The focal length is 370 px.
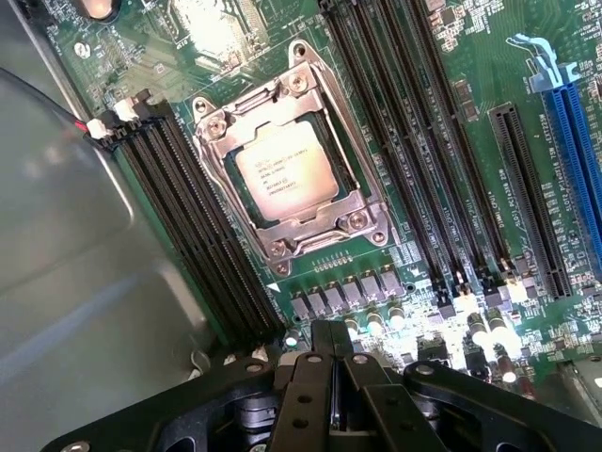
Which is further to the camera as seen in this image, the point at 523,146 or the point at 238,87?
the point at 238,87

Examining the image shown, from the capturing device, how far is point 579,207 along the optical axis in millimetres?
155

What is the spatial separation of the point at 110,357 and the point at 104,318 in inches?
0.72

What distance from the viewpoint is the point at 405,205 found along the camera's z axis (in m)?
0.17

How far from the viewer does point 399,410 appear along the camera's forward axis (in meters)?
0.08

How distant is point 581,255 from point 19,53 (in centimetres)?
28.3

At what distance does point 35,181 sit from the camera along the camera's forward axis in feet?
0.54

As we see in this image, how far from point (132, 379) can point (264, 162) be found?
124 mm

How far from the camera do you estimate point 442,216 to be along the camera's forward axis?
0.17 metres

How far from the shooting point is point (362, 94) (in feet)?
0.53

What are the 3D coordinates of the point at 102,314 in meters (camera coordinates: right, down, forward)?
(-0.094, 0.040, 0.176)

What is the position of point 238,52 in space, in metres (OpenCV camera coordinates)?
(-0.029, -0.083, 0.172)

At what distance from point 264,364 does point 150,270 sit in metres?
0.13

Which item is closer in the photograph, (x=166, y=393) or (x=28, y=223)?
(x=166, y=393)

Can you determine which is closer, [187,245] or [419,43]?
[419,43]

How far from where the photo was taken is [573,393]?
17.6cm

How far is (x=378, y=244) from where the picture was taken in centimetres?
18.6
